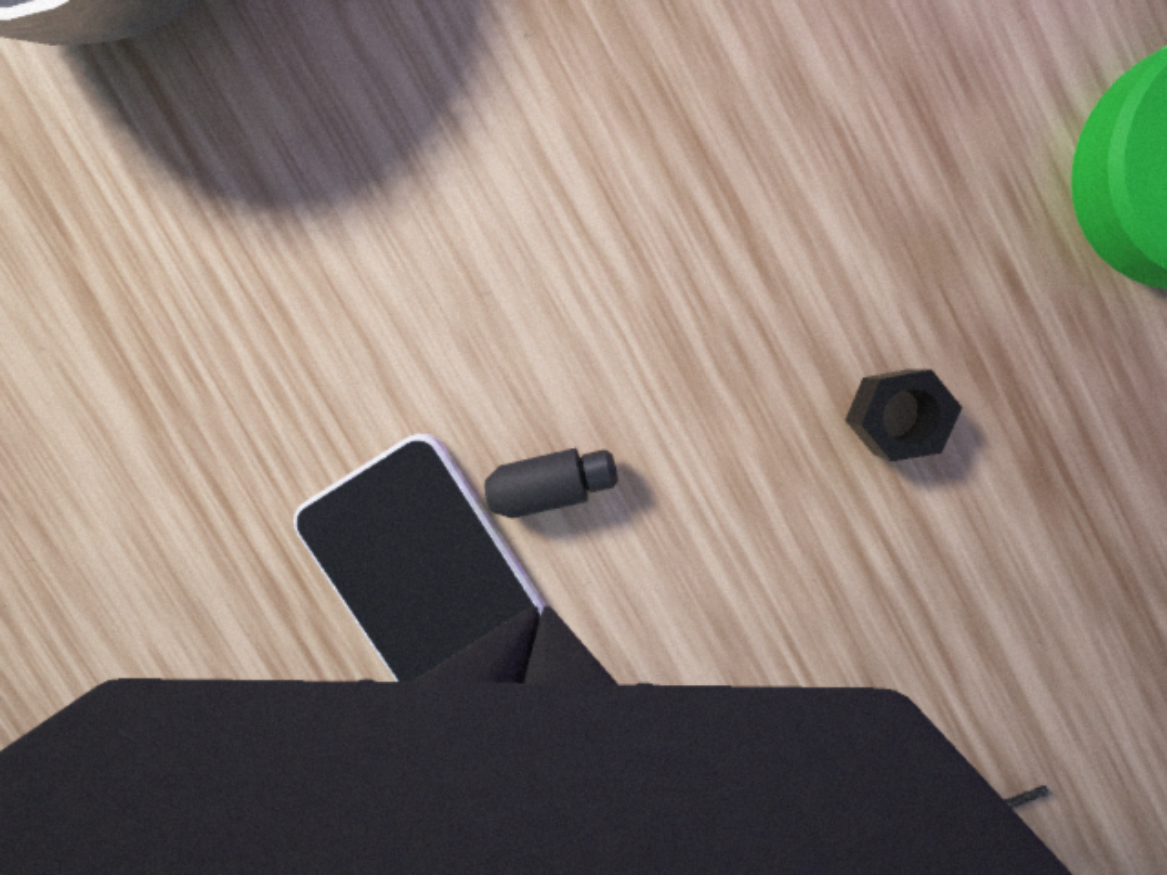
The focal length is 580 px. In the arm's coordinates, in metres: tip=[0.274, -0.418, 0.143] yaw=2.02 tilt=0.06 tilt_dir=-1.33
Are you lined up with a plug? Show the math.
Plug: at (549, 482)
Going straight down, the gripper lands at: (579, 500)
Gap right in the picture ≈ -0.010 m
Gap up in the picture ≈ 0.008 m
Picture right, in the arm's axes = (cos(yaw), sin(yaw)) = (cos(2.02), sin(2.02)) = (-0.434, 0.901)
Picture up, in the arm's axes = (-sin(yaw), cos(yaw)) = (-0.901, -0.434)
Move = gap right × picture right + gap up × picture up = -0.010 × (-0.434, 0.901) + 0.008 × (-0.901, -0.434) = (-0.003, -0.012) m
Goal = tip + move = (0.274, -0.418) + (-0.003, -0.012) = (0.271, -0.430) m
Distance to move = √((-0.003)² + (-0.012)²) = 0.012 m
Lined up (within 0.02 m)? 0.012 < 0.02, so yes
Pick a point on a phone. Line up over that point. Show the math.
Phone: at (414, 556)
Going straight down, the gripper lands at: (579, 500)
Gap right in the picture ≈ -0.071 m
Gap up in the picture ≈ -0.029 m
Picture right, in the arm's axes = (cos(yaw), sin(yaw)) = (cos(2.02), sin(2.02)) = (-0.434, 0.901)
Picture up, in the arm's axes = (-sin(yaw), cos(yaw)) = (-0.901, -0.434)
Move = gap right × picture right + gap up × picture up = -0.071 × (-0.434, 0.901) + (-0.029) × (-0.901, -0.434) = (0.057, -0.051) m
Goal = tip + move = (0.274, -0.418) + (0.057, -0.051) = (0.331, -0.469) m
Distance to move = √(0.057² + (-0.051)²) = 0.076 m
Lined up to begin with (within 0.02 m)? 0.076 ≥ 0.02, so no
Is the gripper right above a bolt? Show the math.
Bolt: at (1029, 795)
Going straight down, the gripper lands at: (579, 500)
Gap right in the picture ≈ 0.192 m
Gap up in the picture ≈ -0.128 m
Picture right, in the arm's axes = (cos(yaw), sin(yaw)) = (cos(2.02), sin(2.02)) = (-0.434, 0.901)
Picture up, in the arm's axes = (-sin(yaw), cos(yaw)) = (-0.901, -0.434)
Move = gap right × picture right + gap up × picture up = 0.192 × (-0.434, 0.901) + (-0.128) × (-0.901, -0.434) = (0.032, 0.229) m
Goal = tip + move = (0.274, -0.418) + (0.032, 0.229) = (0.306, -0.189) m
Distance to move = √(0.032² + 0.229²) = 0.231 m
Lined up (within 0.02 m)? 0.231 ≥ 0.02, so no
